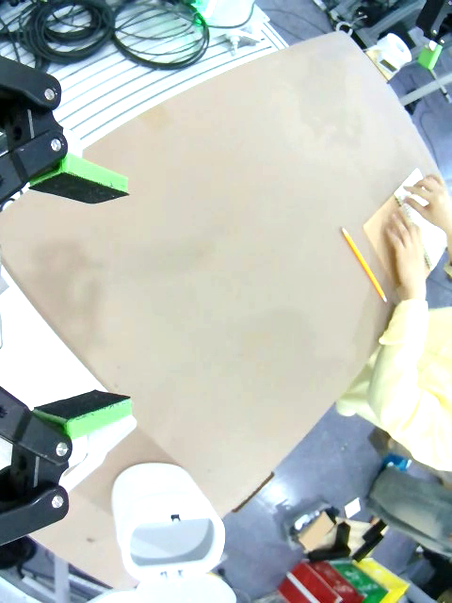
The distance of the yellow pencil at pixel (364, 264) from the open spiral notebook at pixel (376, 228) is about 91 millimetres.
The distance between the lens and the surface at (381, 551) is 2005 millimetres.
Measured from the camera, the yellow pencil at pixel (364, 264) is 611 millimetres away.
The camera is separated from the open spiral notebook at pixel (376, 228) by 630 millimetres.
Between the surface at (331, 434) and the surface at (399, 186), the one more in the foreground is the surface at (399, 186).
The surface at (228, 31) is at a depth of 635 millimetres.
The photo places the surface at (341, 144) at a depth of 599 millimetres.
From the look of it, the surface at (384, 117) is 651 millimetres from the camera.
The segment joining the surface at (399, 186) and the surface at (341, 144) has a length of 182 millimetres.
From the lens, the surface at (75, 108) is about 548 millimetres away.
